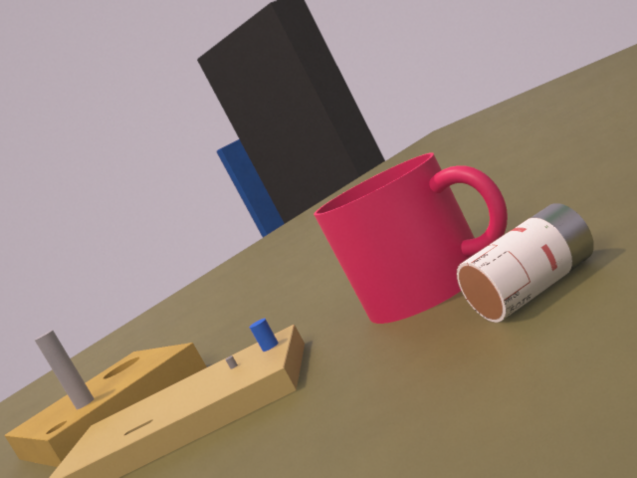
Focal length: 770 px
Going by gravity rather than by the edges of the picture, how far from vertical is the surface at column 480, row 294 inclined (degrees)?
0
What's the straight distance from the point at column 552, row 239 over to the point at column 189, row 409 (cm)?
21.9
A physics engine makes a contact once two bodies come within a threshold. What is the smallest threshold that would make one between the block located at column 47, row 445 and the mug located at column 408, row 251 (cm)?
15.2
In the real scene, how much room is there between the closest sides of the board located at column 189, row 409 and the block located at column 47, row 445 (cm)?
0.4
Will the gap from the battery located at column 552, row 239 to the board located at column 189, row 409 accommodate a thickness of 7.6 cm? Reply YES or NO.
YES
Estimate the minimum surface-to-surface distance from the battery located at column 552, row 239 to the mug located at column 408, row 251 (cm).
2.7
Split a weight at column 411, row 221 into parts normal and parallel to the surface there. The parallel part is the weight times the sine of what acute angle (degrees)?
90
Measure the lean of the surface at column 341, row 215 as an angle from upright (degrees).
0
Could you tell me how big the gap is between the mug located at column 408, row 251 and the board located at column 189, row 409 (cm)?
4.7
